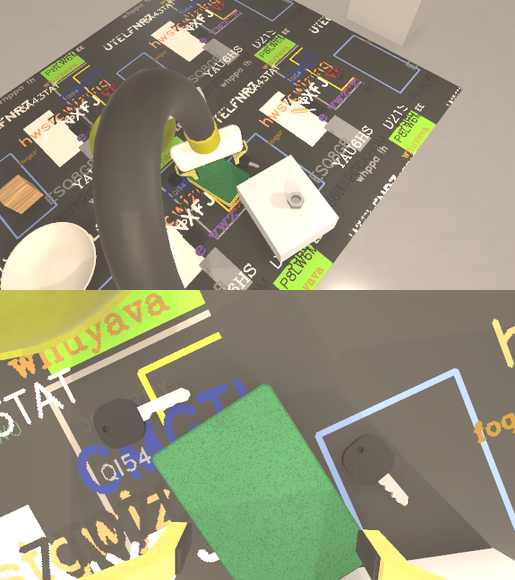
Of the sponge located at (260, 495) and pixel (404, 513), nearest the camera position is the sponge located at (260, 495).
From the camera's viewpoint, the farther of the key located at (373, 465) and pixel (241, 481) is the key located at (373, 465).
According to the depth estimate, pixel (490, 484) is 192 mm from the camera.
